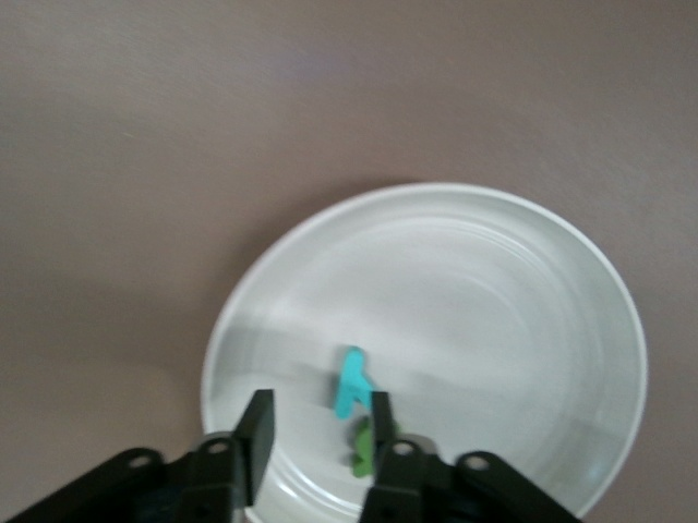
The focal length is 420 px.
Can you tell if the surface at 280,210 is more than 120 millimeters away from the camera? Return a boolean.
=> true
Can you tell if the beige plate at 522,304 is more than 100 millimeters away from the camera? Return a boolean.
=> true
Can you tell if the surface at 558,397 is more than 100 millimeters away from the camera? Return a boolean.
=> true
Can you tell if the surface at 570,49 is more than 330 millimeters away from the camera? Return a boolean.
=> false
Can you tell if the surface at 194,274 is more than 300 millimeters away from the camera? Return a boolean.
=> false
